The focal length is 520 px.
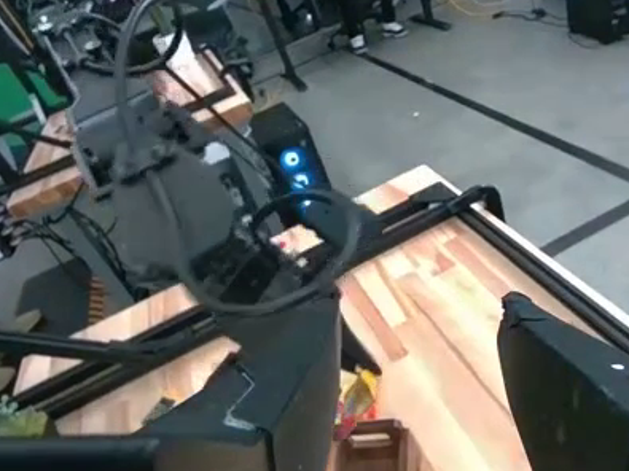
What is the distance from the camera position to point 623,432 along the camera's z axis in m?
0.059

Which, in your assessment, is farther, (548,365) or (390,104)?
(390,104)

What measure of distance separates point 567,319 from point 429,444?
0.217 m

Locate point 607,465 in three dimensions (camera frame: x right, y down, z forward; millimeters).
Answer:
(38, 30, 63)

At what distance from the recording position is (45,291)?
2896mm

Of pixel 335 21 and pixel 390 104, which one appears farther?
pixel 335 21

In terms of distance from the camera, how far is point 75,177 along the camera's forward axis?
164.2 centimetres

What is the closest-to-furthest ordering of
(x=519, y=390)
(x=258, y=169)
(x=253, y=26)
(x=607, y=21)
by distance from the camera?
(x=519, y=390), (x=258, y=169), (x=607, y=21), (x=253, y=26)

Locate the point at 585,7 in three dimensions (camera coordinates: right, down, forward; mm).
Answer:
(1792, -1521, 3241)

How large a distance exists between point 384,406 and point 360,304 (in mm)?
176

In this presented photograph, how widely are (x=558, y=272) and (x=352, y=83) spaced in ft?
12.795

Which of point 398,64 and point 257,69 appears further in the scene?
point 257,69

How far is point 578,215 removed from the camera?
78.28 inches

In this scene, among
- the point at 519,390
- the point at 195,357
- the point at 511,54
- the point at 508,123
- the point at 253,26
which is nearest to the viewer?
the point at 519,390

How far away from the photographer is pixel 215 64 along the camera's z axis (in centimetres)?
223.0

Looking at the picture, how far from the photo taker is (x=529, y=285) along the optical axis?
63.0 centimetres

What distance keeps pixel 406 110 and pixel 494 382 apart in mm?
3090

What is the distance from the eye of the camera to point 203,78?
208.2cm

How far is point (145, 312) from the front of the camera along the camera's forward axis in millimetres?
895

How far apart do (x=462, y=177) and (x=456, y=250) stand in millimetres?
1886

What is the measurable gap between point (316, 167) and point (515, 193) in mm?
913

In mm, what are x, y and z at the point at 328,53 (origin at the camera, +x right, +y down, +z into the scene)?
(152, -1801, 5156)

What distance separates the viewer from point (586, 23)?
129.45 inches
